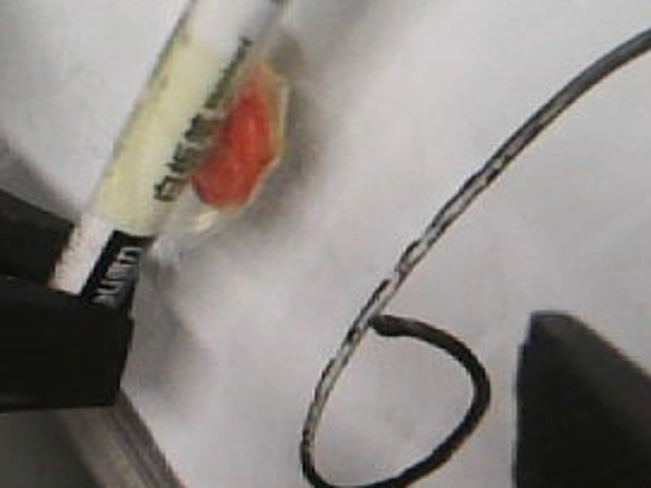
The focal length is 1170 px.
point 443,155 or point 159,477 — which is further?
point 159,477

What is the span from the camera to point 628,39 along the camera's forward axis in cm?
19.3

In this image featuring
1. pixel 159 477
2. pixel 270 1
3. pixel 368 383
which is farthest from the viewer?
pixel 159 477

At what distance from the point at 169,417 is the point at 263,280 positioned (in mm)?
43

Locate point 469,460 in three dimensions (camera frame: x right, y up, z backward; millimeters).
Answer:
(25, -38, -219)

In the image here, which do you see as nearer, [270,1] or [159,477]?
[270,1]

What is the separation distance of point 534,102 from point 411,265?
39 mm

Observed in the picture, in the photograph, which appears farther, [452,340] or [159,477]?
[159,477]

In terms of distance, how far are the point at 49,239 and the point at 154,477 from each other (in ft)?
0.224

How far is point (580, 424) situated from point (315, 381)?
143 mm

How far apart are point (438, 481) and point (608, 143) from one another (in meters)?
0.070

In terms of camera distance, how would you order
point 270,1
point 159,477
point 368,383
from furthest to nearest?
point 159,477 → point 368,383 → point 270,1

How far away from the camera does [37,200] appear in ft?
0.989

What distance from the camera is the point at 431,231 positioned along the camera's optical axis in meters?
0.220

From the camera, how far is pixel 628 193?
0.642ft

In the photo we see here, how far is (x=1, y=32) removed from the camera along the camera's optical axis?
0.312m

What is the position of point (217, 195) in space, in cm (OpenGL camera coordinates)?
(-2.1, 0.9, -23.2)

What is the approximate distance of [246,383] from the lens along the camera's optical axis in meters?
0.254

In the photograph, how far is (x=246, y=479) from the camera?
0.838ft

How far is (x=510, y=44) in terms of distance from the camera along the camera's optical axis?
0.680ft

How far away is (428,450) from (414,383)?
0.012 metres

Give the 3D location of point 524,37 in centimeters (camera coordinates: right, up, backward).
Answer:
(3.5, 3.6, -20.5)

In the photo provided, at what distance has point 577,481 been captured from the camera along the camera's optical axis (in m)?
0.103
